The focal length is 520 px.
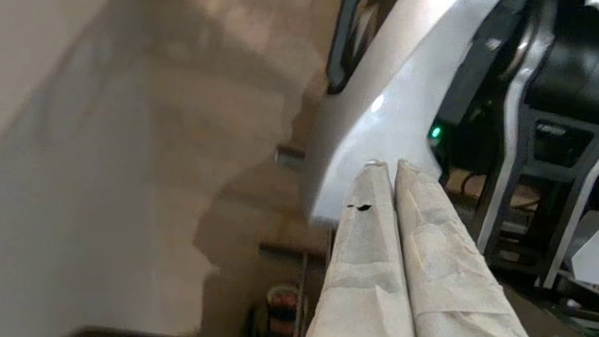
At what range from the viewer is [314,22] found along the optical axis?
870 mm

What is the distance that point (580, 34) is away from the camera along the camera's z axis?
53.3cm

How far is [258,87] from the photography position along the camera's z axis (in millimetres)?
984

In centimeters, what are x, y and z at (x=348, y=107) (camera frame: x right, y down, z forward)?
(5.9, -7.2, 63.5)

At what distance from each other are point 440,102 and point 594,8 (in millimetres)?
179

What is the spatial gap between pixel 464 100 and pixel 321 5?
342 mm

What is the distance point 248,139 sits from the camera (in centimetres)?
105.8

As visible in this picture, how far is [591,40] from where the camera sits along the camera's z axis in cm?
53.6

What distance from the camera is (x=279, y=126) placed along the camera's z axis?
103.7cm

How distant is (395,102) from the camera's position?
597 mm

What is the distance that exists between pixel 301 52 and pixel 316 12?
0.280 feet

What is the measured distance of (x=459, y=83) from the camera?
1.907 feet

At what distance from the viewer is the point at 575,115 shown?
59.7 cm

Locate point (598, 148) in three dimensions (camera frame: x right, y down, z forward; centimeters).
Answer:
(35.8, -2.5, 60.2)

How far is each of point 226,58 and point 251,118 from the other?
0.130 meters

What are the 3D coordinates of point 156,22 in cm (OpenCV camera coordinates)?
(-23.2, -23.9, 90.4)
